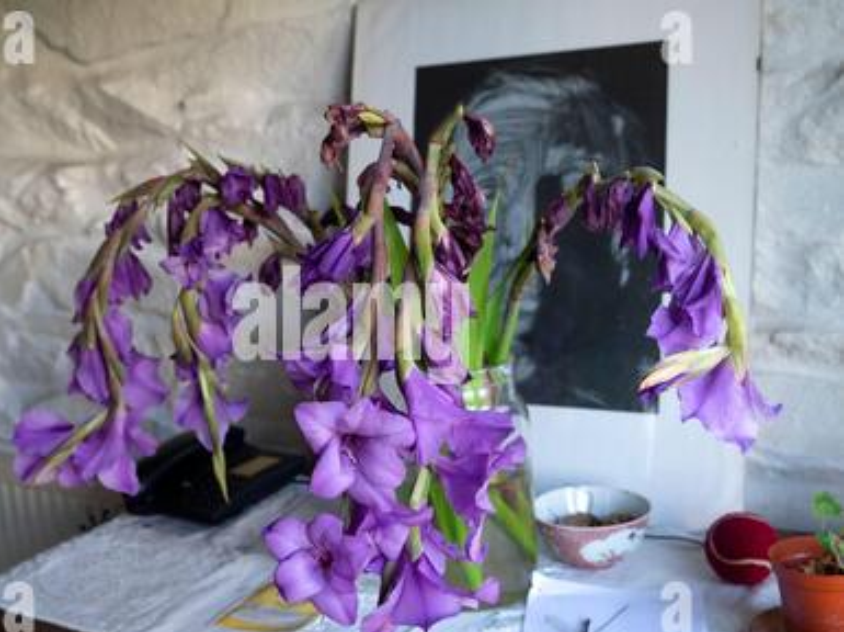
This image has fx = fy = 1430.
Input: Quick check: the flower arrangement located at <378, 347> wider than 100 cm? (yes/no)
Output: no
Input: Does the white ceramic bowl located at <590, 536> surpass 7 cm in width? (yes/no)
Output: yes
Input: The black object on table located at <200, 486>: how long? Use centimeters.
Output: 22 cm
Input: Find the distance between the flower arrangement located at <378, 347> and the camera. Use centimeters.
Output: 104 cm
